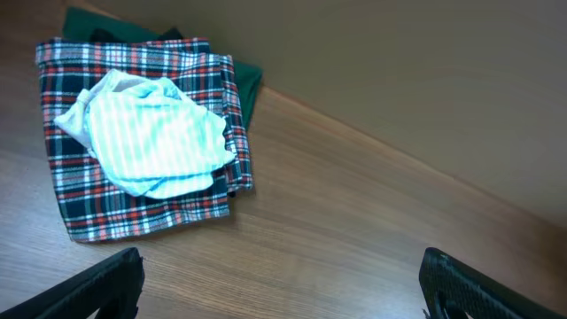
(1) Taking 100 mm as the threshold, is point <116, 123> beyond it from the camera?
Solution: Yes.
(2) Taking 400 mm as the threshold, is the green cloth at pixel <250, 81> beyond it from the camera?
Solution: Yes.
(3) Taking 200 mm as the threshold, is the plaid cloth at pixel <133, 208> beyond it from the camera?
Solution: Yes.
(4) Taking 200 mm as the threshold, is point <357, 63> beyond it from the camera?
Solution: Yes.
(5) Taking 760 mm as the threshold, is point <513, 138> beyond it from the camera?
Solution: No.
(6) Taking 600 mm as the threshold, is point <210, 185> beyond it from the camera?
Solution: No.
